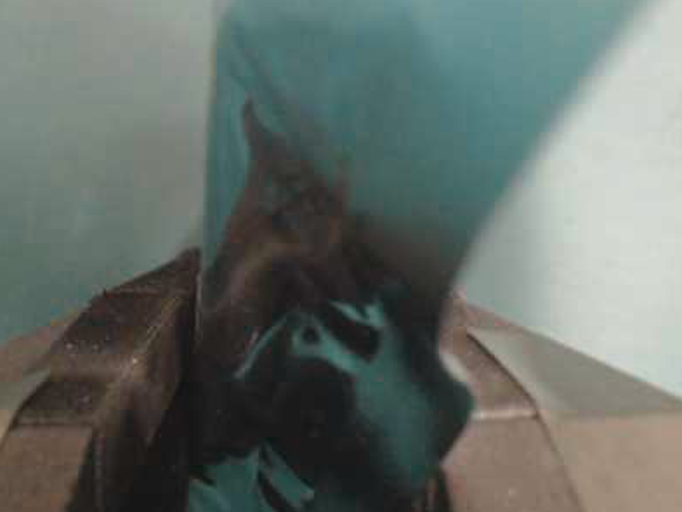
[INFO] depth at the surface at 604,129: 18.6 centimeters.
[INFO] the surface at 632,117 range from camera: 18.7 centimeters.
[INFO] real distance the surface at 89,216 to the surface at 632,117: 9.1 centimeters.
